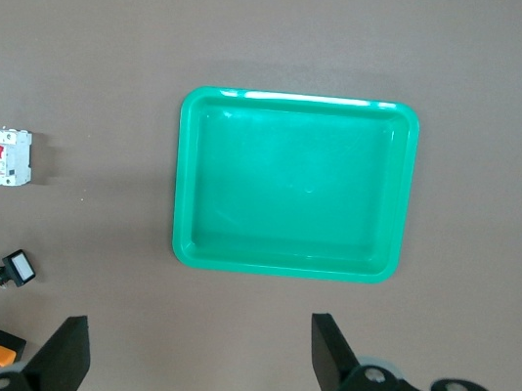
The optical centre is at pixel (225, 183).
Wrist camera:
Camera-frame coordinates of the white breaker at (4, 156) (x right, y down, z forward), in meters?
[-0.298, -0.036, 0.506]
